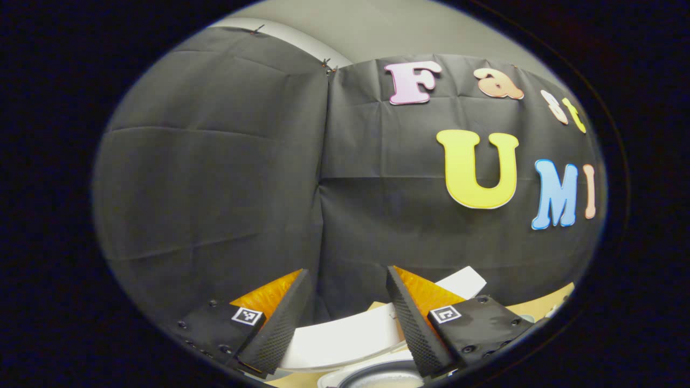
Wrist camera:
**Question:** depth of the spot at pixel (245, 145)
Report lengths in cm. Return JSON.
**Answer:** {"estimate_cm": 51.1}

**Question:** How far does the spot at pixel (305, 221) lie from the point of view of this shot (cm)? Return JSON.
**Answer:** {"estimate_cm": 75.8}

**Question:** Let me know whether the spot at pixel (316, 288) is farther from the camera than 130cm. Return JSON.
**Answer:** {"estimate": false}

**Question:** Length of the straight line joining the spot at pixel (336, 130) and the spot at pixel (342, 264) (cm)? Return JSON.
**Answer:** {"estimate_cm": 74.5}

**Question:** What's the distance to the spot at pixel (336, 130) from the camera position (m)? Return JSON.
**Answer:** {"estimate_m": 0.818}

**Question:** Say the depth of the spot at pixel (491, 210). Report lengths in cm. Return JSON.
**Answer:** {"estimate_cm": 45.1}

